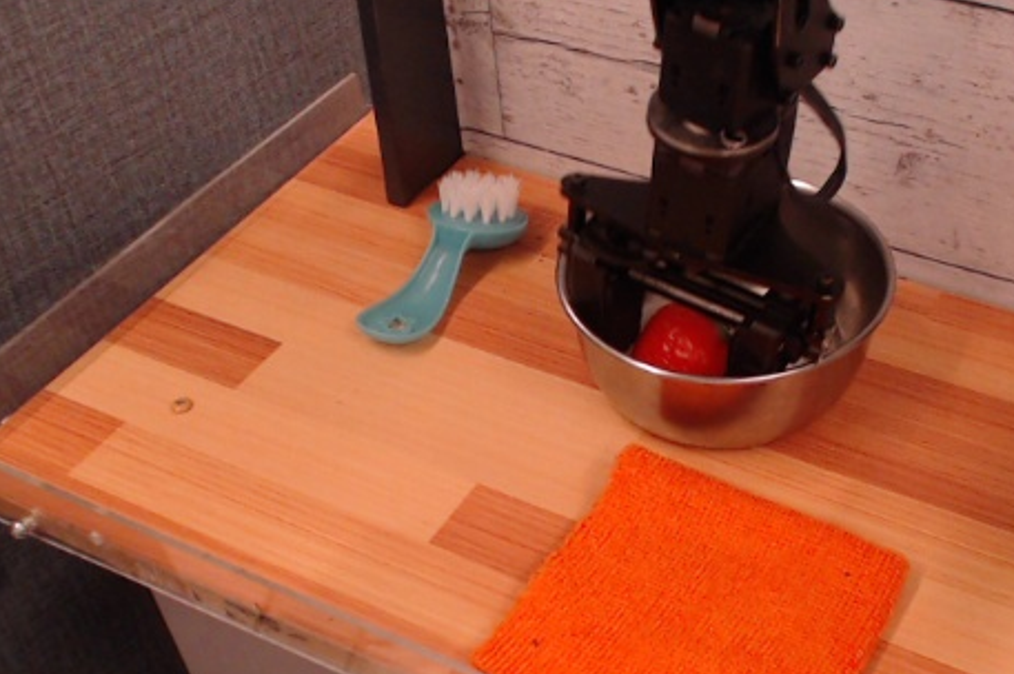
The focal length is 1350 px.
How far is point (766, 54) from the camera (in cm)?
38.4
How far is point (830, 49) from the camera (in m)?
0.403
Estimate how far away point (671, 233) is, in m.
0.430
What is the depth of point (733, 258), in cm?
43.1
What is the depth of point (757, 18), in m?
0.380
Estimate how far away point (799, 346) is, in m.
0.441
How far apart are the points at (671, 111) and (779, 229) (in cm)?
6.3
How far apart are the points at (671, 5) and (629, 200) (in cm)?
8.0
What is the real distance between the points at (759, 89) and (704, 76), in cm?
1.8
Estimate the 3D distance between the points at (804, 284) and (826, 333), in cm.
2.2
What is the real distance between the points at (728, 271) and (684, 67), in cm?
6.9
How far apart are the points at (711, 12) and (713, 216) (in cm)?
6.3
